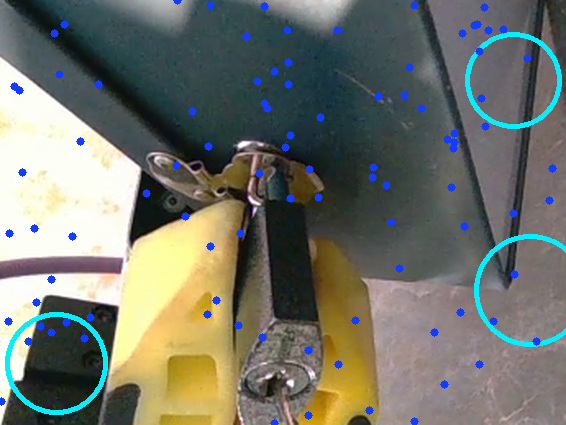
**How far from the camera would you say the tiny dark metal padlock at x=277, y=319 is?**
9.7 centimeters

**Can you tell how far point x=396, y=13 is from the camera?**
9.1 centimeters

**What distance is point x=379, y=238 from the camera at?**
16.0 centimeters

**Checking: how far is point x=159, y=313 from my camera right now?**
11.5 centimeters

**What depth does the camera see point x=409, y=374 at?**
32.0 centimeters

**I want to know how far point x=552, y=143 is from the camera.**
21.1 centimeters

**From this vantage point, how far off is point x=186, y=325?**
11.5 centimeters

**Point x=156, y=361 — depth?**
11.7 centimeters

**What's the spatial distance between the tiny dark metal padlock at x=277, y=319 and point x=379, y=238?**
6.8 centimeters

